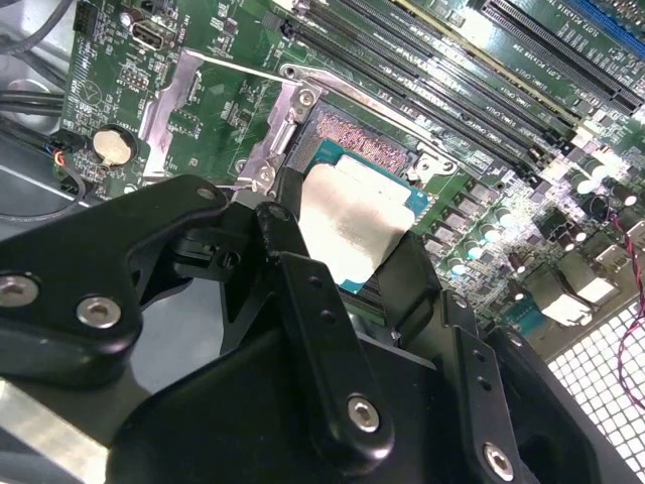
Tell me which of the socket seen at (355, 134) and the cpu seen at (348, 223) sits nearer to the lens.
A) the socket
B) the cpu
B) the cpu
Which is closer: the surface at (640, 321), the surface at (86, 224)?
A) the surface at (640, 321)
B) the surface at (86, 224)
B) the surface at (86, 224)
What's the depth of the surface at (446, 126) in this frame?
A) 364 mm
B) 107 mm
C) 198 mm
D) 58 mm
C) 198 mm
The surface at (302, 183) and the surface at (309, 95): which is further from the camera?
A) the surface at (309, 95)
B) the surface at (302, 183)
A) the surface at (309, 95)
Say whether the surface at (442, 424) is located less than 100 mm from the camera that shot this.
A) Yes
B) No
A) Yes
